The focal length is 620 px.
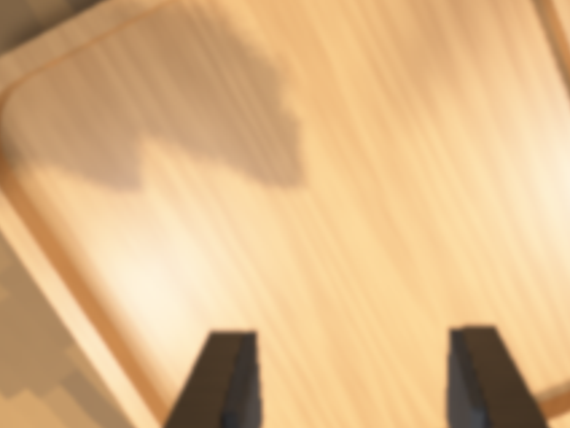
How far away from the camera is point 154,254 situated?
0.642ft

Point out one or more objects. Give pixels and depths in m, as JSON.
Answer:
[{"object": "tray", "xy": [342, 176], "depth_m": 0.181}]

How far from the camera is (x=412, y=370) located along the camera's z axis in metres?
0.200

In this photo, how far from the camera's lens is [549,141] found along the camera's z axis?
0.560 ft

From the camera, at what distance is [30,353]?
0.216m

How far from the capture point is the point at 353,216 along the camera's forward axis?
185 mm

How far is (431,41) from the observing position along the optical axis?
166 mm
